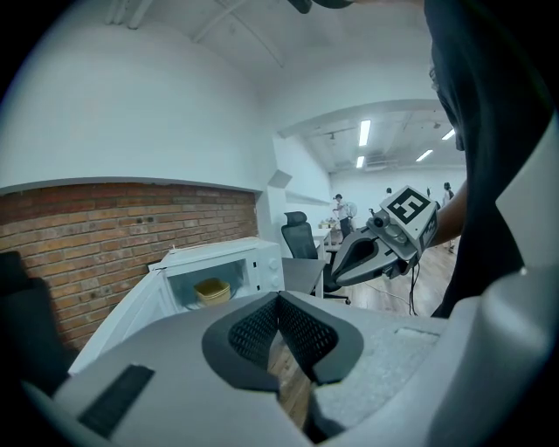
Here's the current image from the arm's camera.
Pixel (372,151) has a depth from the camera of 413 cm.
In the real scene, pixel (257,159) and pixel (231,174) are separated by 50 cm, point to point.
Along the camera's viewing axis, pixel (362,298) is 124 cm out.
